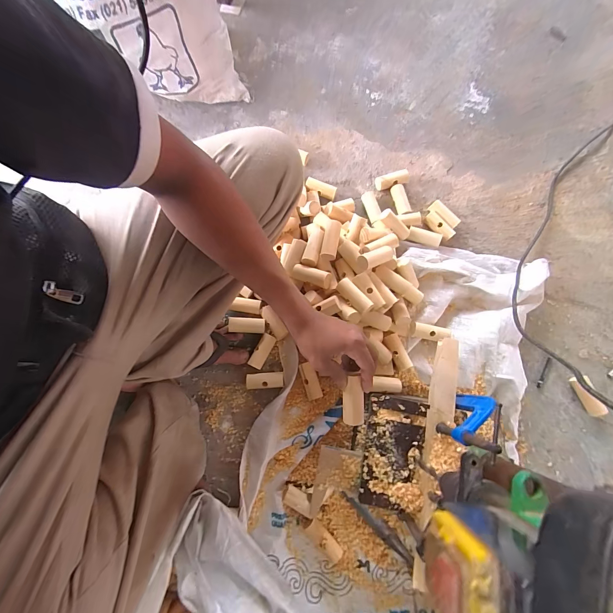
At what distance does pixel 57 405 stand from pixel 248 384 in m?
0.33

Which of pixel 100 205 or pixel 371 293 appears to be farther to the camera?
pixel 371 293

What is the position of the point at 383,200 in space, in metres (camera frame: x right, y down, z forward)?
(0.189, -0.261, 0.720)

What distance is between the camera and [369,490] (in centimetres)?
43.8

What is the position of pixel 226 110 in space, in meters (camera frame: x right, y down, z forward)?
(-0.204, -0.499, 0.745)

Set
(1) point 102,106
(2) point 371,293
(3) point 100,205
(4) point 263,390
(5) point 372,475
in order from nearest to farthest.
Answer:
(1) point 102,106, (3) point 100,205, (5) point 372,475, (2) point 371,293, (4) point 263,390

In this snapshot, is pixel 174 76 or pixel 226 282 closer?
pixel 226 282

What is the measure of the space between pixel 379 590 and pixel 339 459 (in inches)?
10.68

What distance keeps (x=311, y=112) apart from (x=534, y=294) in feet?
2.25

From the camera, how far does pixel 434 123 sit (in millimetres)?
764

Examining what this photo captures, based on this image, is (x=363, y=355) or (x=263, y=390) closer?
(x=363, y=355)

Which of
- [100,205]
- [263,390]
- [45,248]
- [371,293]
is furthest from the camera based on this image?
[263,390]

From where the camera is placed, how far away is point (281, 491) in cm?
55.8

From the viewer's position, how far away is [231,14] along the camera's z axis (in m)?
0.81

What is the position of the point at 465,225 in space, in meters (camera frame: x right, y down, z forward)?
(0.376, -0.192, 0.693)

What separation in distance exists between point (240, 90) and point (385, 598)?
1.12 metres

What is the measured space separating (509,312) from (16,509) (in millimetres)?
768

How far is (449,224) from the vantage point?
66.0 cm

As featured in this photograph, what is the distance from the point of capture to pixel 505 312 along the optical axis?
599 millimetres

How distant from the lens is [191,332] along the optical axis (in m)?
0.51

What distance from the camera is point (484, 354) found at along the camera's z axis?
1.881 ft

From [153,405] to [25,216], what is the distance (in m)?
0.35

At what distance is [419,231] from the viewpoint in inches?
26.28
